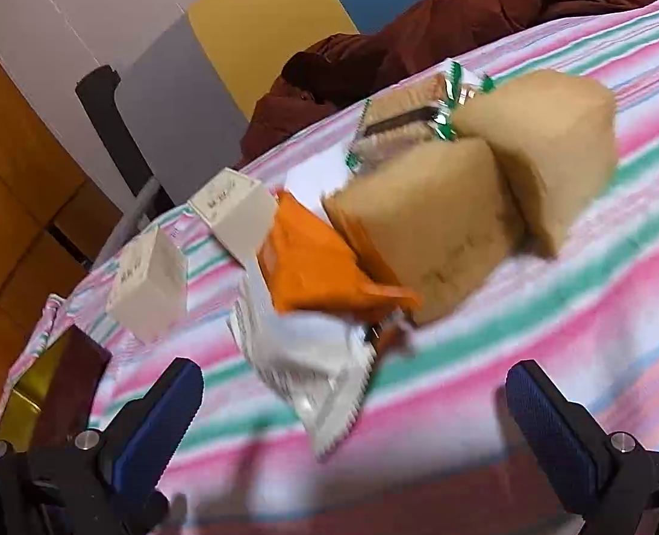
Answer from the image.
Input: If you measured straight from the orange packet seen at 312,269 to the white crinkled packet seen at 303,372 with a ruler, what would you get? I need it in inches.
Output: 1.5 inches
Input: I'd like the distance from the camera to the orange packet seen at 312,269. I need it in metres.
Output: 0.136 metres
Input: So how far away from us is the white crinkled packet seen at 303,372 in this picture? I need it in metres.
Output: 0.134 metres
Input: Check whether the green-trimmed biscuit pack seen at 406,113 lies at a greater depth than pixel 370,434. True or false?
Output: true
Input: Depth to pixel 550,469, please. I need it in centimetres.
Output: 7.2 centimetres
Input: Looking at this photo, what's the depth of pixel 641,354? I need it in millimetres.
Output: 95 millimetres
